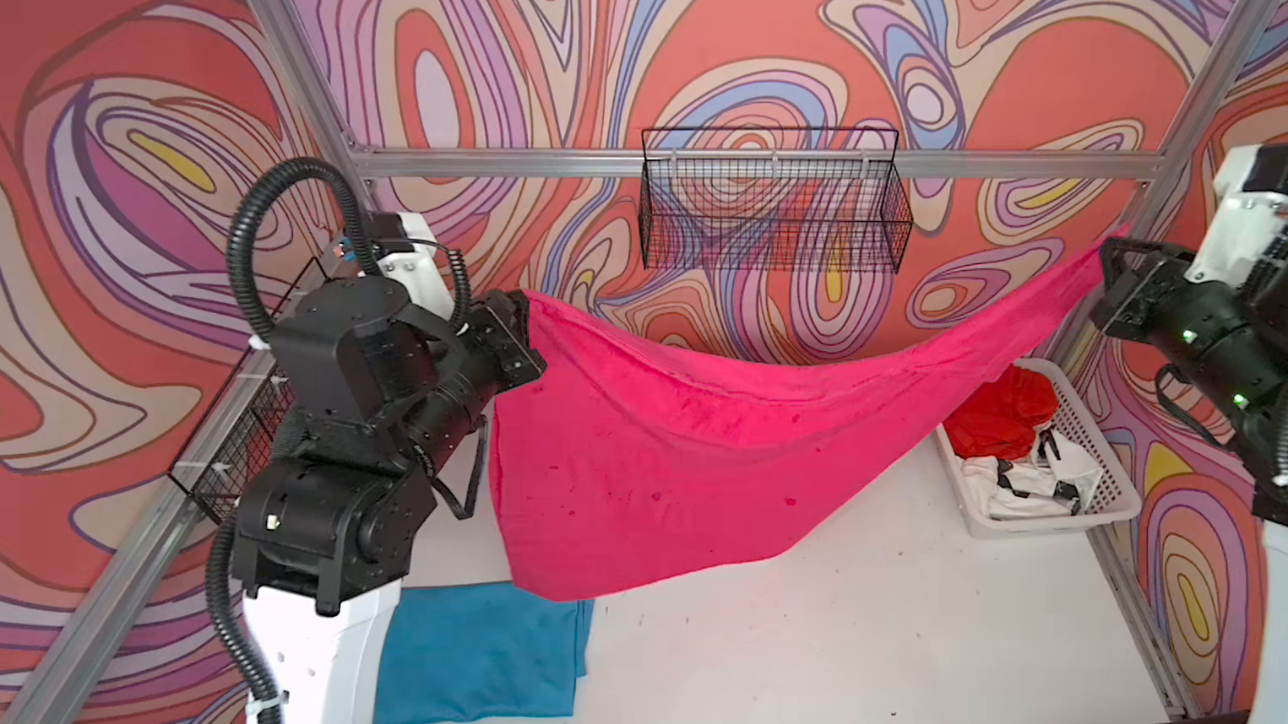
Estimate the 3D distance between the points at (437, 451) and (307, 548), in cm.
9.0
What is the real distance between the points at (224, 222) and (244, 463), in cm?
27.3
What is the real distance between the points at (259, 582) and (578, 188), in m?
0.808
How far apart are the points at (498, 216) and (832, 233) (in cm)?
55.2
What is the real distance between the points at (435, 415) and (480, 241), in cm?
76.1
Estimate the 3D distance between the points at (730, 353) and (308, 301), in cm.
93.3
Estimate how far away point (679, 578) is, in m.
0.900
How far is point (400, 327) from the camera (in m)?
0.338
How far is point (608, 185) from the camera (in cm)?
98.1
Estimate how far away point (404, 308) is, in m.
0.342
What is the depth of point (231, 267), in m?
0.294
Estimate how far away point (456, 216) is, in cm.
100.3
